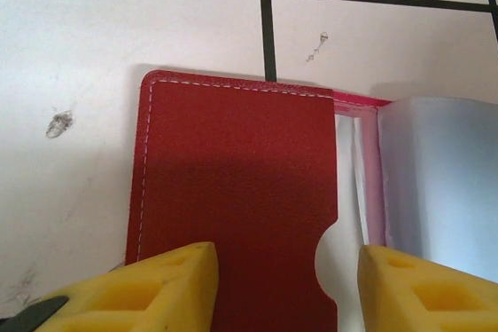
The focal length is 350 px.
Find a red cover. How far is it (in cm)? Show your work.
Location: (235, 160)
Edge pixels: (131, 207), (336, 208)
Size in pixels = sqrt((336 - 131)^2 + (208 - 207)^2) = 205 px
Actual size: about 5.8 cm
Distance from the camera = focal length * actual size / size in pixels = 350 * 5.8 / 205 = 9.9 cm
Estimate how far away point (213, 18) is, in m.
0.117
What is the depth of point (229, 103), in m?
0.103
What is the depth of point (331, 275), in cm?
10.8
